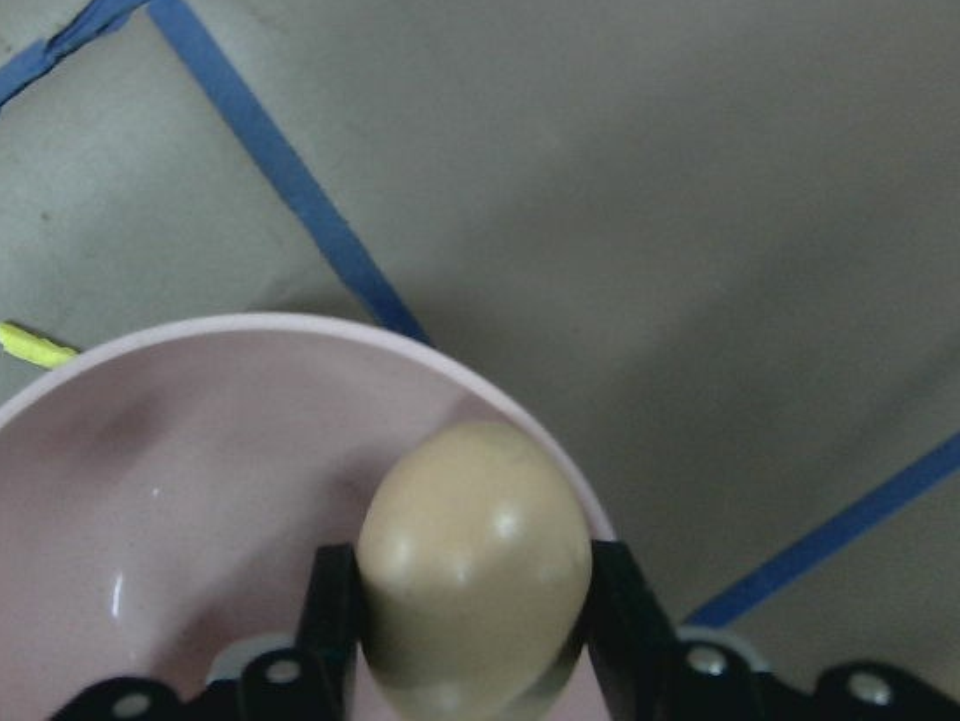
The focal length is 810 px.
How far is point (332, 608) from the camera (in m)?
0.132
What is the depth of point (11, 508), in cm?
20.1
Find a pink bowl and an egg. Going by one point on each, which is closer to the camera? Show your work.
Pink bowl: pixel (128, 524), depth ≈ 22.1 cm
Egg: pixel (473, 554), depth ≈ 14.4 cm
Comparison: 14.4 < 22.1
Answer: egg
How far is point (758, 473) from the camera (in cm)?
24.2
